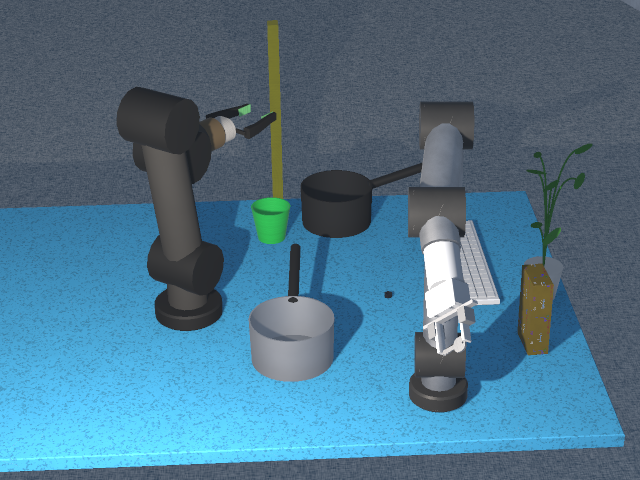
- What distance separates the pot at column 341, row 190 from the camera, in centimeters? Return JSON.
- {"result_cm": 324}
- Estimate the extra distance from the camera to the cup at column 271, row 219 compared with the box at column 535, row 309. Measure in centimeters. Return JSON.
- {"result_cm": 42}
- Give the depth of the point at column 335, row 14 relative to the camera. Measure in centimeters. Return JSON.
- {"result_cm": 681}
- Tell me how far into the scene the point at column 219, row 315 sits, measured from the camera. Measure in centimeters. Return JSON.
- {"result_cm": 281}
- In this picture, how far from the camera is the point at column 432, row 99, in centimeters? Return JSON.
- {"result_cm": 584}
- need distance the cup at column 271, row 219 to the box at column 535, row 309
Measure in centimeters. Return JSON.
- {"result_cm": 71}
